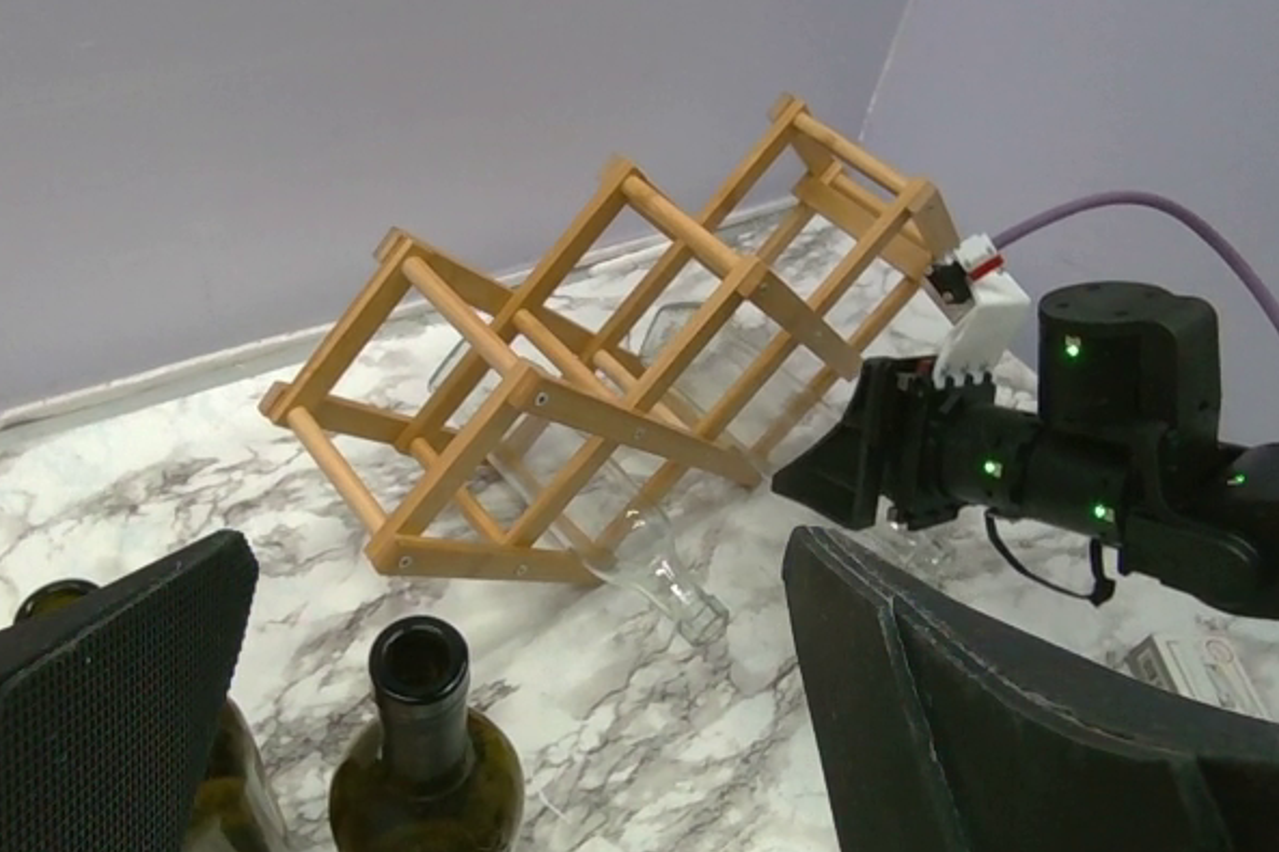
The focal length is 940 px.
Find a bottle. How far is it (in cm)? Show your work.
Position in the image: (423, 807)
Edge pixels: (333, 776), (520, 776)
Size in pixels = 520 - 333 = 187 px
True size ≈ 6.9 cm
Depth = focal length * true size / size in pixels = 940 * 6.9 / 187 = 34.7 cm
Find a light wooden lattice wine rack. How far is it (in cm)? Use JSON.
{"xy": [531, 395], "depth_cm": 43.0}
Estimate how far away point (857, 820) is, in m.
0.118
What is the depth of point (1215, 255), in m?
0.713
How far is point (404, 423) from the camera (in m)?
0.586
